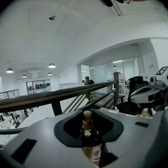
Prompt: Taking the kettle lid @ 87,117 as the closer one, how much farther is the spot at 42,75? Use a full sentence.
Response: Seen from the camera, the spot at 42,75 lies further off than the kettle lid @ 87,117 by about 469 centimeters.

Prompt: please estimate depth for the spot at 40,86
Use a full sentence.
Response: By my estimate, the spot at 40,86 is 486 centimeters from the camera.

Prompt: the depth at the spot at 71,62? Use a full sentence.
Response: The spot at 71,62 appears at a camera distance of 312 centimeters.

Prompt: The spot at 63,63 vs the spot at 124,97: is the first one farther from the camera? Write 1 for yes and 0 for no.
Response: 1

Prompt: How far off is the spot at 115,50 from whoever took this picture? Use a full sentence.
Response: The spot at 115,50 lies at roughly 201 centimeters from the camera.

